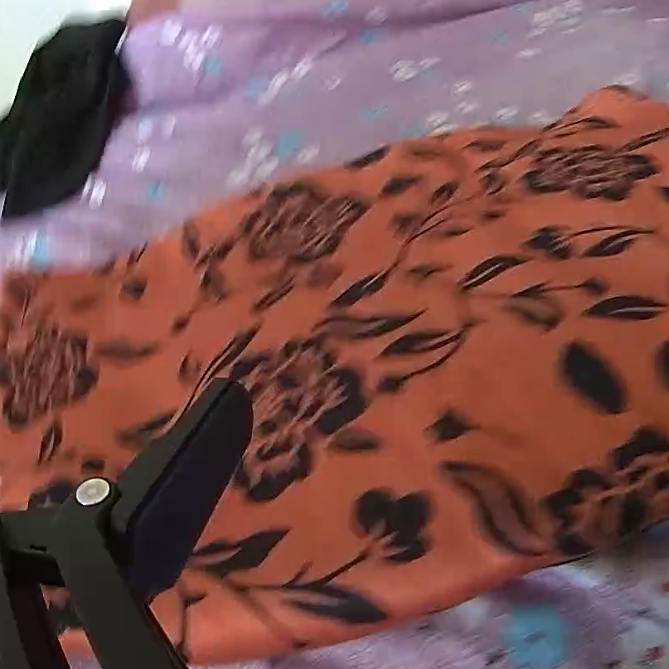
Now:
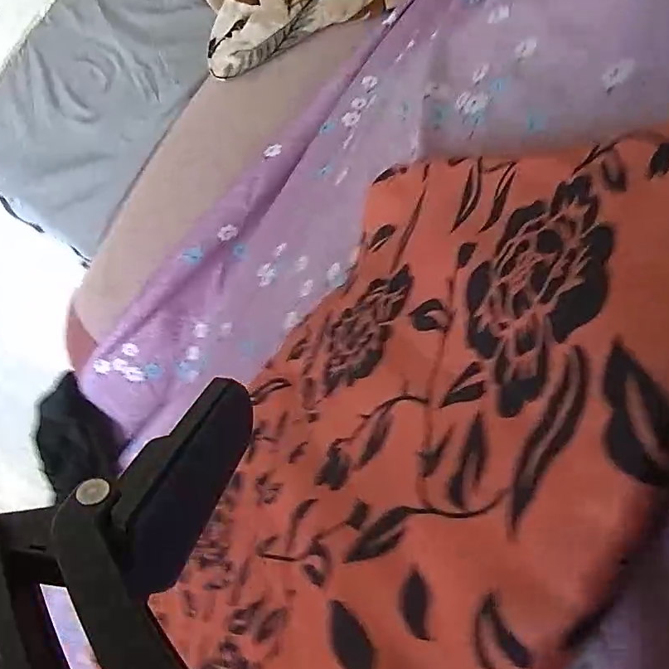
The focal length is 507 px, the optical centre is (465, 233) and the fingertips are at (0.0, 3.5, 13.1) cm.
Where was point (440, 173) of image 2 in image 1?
out of view
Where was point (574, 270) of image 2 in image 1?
out of view
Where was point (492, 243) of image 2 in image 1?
out of view
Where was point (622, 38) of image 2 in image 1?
out of view
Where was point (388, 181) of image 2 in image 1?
[619, 94]
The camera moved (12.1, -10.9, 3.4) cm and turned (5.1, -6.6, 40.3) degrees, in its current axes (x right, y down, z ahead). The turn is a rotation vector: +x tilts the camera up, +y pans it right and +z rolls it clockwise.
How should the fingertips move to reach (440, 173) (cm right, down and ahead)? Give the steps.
Match in image 1: out of view, so can't triangulate
Depth: about 25.6 cm
Right of the camera = (x - centre x) * depth / focal length = (440 - 465) * 25.6 / 507 = -1.3 cm
Down from the camera = (y - centre y) * depth / focal length = (173 - 233) * 25.6 / 507 = -3.0 cm
From the fingertips = (right, down, depth) - fingertips = (-1.3, -3.0, 25.6) - (0.0, 3.5, 13.1) = (-1.3, -6.5, 12.5) cm
Between the fingers? no
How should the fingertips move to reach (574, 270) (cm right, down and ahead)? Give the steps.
Match in image 1: out of view, so can't triangulate
Depth: about 14.5 cm
Right of the camera = (x - centre x) * depth / focal length = (574 - 465) * 14.5 / 507 = 3.1 cm
Down from the camera = (y - centre y) * depth / focal length = (270 - 233) * 14.5 / 507 = 1.1 cm
From the fingertips = (right, down, depth) - fingertips = (3.1, 1.1, 14.5) - (0.0, 3.5, 13.1) = (3.1, -2.4, 1.4) cm
Between the fingers? no
